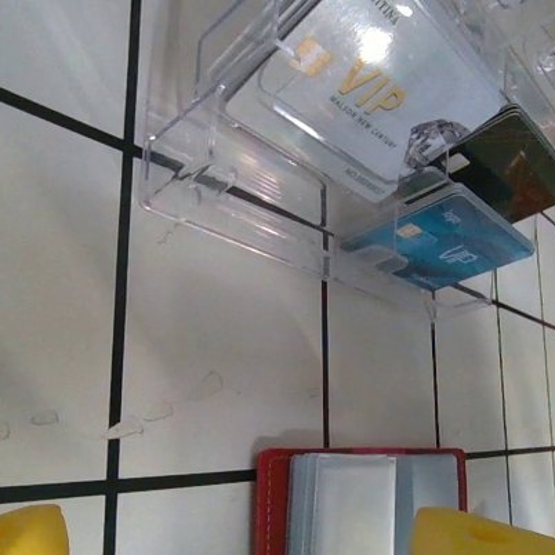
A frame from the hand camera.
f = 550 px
Does a band rising from the image's bottom edge touch the white VIP card at pixel column 343, row 83 before it touches the blue card at pixel column 453, row 239?
=> no
If the image is rotated 180 degrees, which side of the dark card at pixel column 518, row 158 does the white VIP card at pixel column 343, row 83 end up on: left or right?
=> right
To slide the dark card at pixel column 518, row 158 until it touches the white VIP card at pixel column 343, row 83, which way, left or right, must the dark card at pixel column 518, row 158 be pushed as seen in the image?
=> left
Which vertical line of a 3x3 composition grid lies closer to the blue card at pixel column 453, row 239: right or left?
=> right
If a background remover erased everything farther away than the nearer of the blue card at pixel column 453, row 239 and the white VIP card at pixel column 343, row 83, would the blue card at pixel column 453, row 239 be erased?
=> yes
